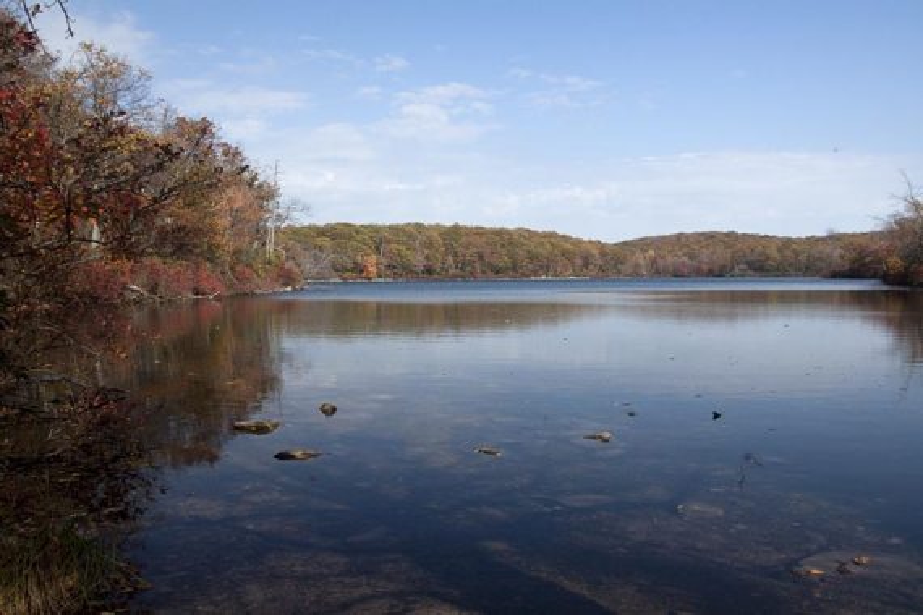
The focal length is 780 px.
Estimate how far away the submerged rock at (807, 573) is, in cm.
683.2
